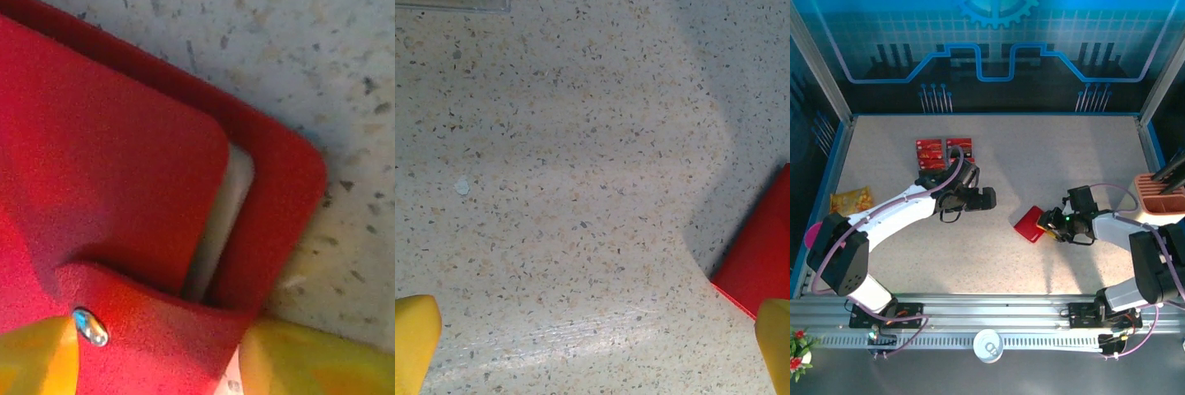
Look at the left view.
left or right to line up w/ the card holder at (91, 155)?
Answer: left
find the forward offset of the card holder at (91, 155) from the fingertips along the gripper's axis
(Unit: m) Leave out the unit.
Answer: 0.009
